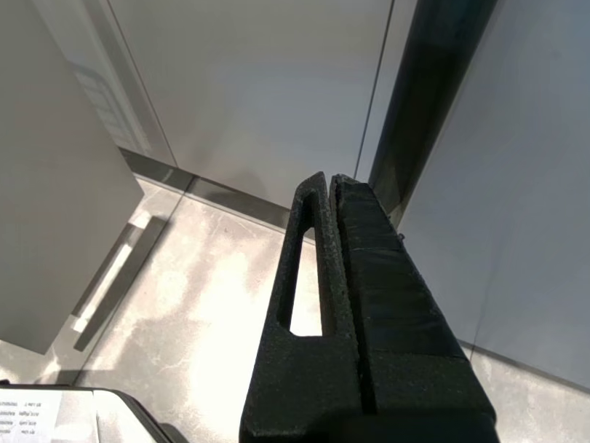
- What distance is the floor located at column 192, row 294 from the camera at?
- 81.6 cm
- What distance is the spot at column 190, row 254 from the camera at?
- 84.5 cm
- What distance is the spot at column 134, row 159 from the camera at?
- 93.1 cm
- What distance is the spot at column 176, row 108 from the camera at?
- 63.6 cm
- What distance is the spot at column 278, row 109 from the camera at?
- 54.9 cm
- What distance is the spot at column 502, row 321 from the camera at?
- 64.7 cm
